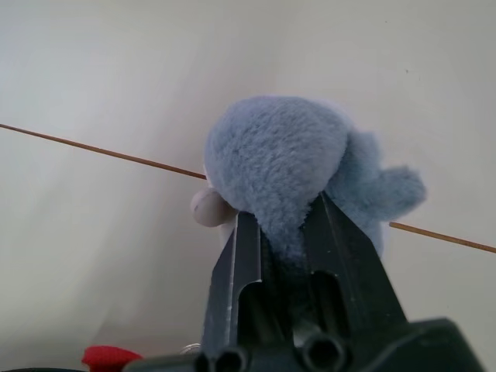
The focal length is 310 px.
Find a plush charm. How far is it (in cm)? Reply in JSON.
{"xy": [277, 150], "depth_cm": 7.7}
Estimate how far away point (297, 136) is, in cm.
7.8
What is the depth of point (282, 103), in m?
0.082
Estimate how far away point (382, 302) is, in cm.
5.6
